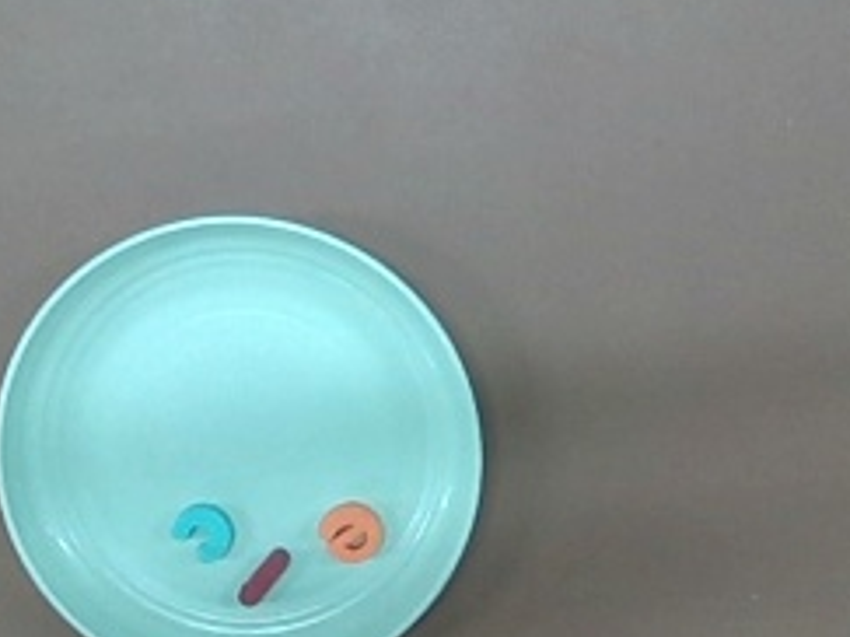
Q1. Edge to edge, how wide is the plate at pixel x=229, y=386 in millimetres? Return JSON.
A1. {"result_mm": 197}

